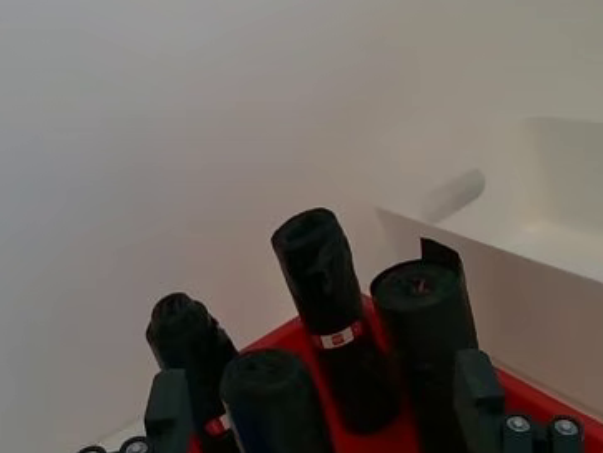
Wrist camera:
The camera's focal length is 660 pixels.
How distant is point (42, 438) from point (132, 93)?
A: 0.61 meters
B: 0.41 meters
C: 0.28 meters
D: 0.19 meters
C: 0.28 meters
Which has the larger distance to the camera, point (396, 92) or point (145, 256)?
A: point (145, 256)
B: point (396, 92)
B: point (396, 92)
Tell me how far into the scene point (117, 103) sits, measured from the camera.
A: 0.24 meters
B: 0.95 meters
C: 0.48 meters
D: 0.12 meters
C: 0.48 meters
